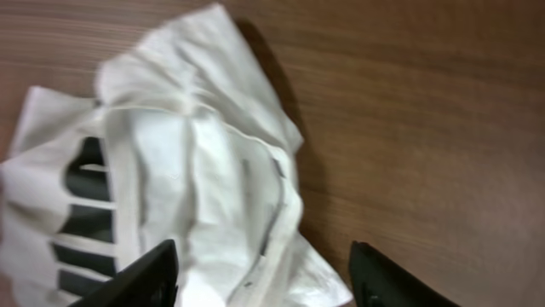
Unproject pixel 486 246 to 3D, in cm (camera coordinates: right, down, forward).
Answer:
(14.4, 6.2, 18.1)

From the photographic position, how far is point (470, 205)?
183mm

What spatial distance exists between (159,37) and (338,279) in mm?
212

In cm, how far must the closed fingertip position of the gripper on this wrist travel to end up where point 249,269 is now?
10.2

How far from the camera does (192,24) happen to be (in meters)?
0.191

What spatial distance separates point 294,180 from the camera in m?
0.189

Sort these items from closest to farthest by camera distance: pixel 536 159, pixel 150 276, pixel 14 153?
pixel 150 276 < pixel 536 159 < pixel 14 153

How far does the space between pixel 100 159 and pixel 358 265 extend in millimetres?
186

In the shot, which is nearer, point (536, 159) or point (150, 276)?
point (150, 276)

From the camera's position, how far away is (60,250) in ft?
0.629

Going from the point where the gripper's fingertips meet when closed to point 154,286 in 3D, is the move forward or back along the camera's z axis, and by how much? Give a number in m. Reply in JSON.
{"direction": "back", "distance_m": 0.020}

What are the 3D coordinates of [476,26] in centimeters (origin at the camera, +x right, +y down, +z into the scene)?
(13.5, -8.2, 17.8)

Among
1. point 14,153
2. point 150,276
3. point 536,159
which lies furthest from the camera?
point 14,153

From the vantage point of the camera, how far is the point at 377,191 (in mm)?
195

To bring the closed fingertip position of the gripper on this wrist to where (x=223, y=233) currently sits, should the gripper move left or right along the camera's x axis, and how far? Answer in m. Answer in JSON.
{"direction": "left", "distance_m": 0.031}

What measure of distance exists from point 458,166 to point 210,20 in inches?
7.72

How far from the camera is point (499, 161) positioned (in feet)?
0.584

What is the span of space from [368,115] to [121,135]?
0.173 m

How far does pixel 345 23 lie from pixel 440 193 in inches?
5.32

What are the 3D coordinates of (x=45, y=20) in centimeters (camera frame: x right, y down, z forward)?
(-20.7, -12.2, 25.3)

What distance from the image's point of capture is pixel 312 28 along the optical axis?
0.201 metres

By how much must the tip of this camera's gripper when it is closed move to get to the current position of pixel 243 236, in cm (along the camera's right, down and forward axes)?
(-1.7, 2.1, 8.8)

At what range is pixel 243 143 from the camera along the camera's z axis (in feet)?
0.603

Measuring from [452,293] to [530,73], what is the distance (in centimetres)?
15.2

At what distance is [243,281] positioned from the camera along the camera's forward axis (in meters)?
0.188

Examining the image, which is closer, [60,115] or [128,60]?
[128,60]
